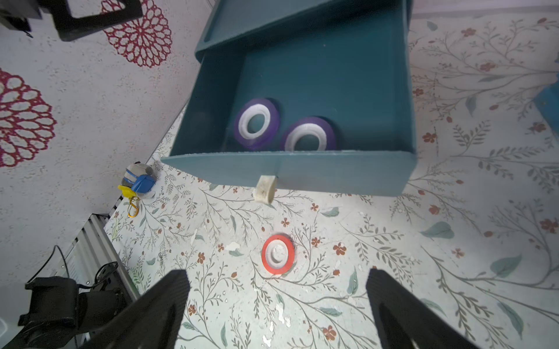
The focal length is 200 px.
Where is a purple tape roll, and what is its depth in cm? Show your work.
Location: (261, 106)
Edges: (241, 144), (272, 103)
Span in pixels = √((272 − 241)² + (144 − 103)²) = 51 px
Real span ≈ 5.2 cm
Distance from the camera = focal length × real span ÷ span in pixels = 200 × 5.2 ÷ 51 = 20.4 cm
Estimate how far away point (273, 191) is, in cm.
14.9
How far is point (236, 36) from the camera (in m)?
0.172
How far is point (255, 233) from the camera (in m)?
0.348
